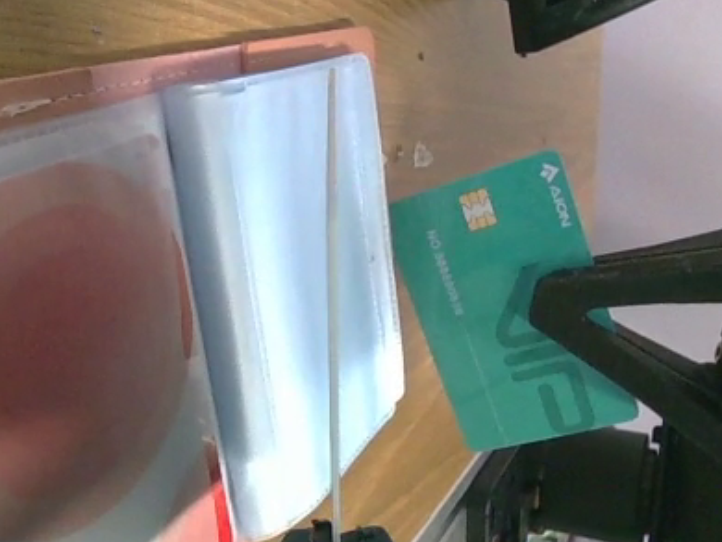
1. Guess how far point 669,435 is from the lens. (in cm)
37.7 cm
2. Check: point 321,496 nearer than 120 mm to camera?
no
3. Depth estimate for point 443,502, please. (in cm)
29.7 cm
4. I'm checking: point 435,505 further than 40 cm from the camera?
no
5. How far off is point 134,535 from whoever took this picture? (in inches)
4.7 in
